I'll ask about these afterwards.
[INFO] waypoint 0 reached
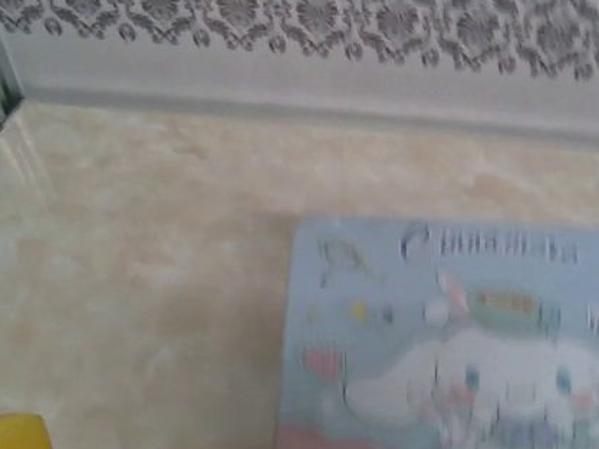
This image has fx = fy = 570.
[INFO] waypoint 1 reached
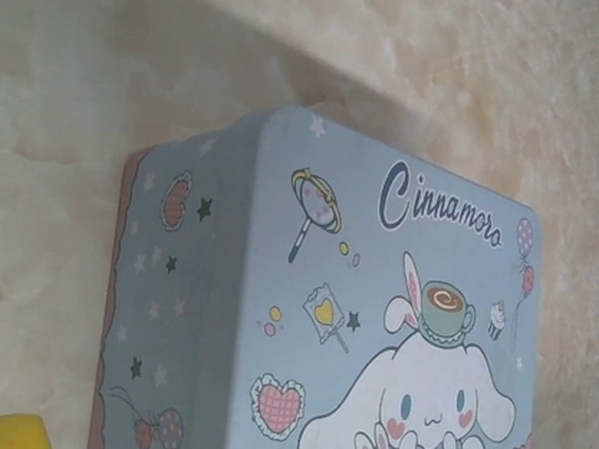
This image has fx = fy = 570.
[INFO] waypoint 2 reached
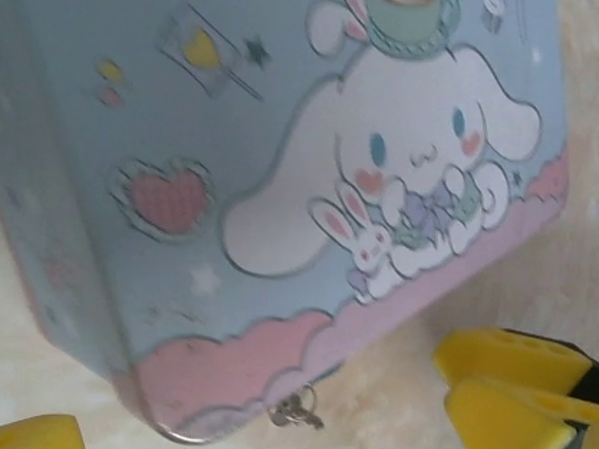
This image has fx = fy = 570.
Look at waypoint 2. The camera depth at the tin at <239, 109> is 0.11 meters.
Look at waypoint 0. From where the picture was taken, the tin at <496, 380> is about 0.20 meters away.
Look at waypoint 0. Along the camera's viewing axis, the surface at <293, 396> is 0.20 meters out.
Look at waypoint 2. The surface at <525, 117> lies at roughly 0.18 meters from the camera.
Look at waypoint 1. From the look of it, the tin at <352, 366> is 0.16 meters from the camera.
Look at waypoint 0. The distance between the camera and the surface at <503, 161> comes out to 0.42 meters.
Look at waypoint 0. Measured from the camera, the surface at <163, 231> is 0.36 meters away.
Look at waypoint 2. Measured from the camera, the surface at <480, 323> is 0.31 meters away.
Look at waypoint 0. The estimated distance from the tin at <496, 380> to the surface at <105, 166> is 0.31 meters.
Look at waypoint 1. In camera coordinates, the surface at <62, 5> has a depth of 0.19 meters.
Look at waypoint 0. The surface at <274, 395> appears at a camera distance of 0.28 meters.
